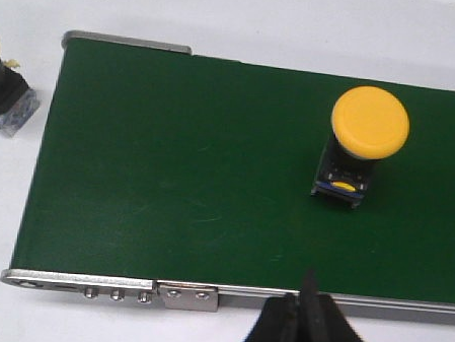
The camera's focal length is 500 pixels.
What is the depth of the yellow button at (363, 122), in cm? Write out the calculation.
Real size ≈ 3.8 cm
Edges: (331, 122), (408, 122)
Size in the image = 408 - 331 = 77 px
Distance = focal length · real size / size in the image = 500 · 3.8 / 77 = 24.7 cm
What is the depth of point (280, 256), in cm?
28.8
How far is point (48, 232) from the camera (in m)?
0.274
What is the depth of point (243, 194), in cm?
29.8
